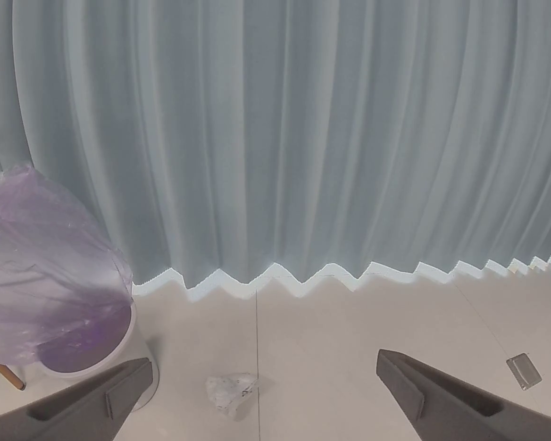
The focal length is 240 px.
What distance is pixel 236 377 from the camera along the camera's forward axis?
48.9 cm

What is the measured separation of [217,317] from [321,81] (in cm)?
67.1

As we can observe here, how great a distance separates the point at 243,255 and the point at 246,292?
0.409 feet

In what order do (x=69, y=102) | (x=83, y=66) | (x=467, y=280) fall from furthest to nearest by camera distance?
(x=467, y=280) > (x=69, y=102) > (x=83, y=66)

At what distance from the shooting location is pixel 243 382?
0.471 meters

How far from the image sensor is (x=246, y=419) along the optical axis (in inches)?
16.60

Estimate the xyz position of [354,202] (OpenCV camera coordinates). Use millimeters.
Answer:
(231, -56, 700)

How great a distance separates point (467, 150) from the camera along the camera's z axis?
59.7cm

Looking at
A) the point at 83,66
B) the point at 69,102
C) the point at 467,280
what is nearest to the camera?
the point at 83,66

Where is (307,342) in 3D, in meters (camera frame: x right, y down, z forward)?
(0.086, 0.322, 0.598)

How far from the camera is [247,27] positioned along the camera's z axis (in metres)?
0.443

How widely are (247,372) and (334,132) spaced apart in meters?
0.619

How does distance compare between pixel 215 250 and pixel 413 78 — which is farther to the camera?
pixel 215 250

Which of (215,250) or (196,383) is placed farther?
(215,250)

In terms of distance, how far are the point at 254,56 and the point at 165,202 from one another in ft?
1.517

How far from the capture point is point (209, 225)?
734 millimetres

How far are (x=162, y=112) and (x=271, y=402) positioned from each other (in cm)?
70.2

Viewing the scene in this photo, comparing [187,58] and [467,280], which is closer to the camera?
[187,58]

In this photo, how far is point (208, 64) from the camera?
20.51 inches

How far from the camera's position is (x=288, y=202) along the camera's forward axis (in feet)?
2.291

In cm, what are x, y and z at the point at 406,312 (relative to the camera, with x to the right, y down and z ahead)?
(40.9, 27.5, 66.9)

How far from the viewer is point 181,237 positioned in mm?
668

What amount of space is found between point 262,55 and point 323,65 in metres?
0.137
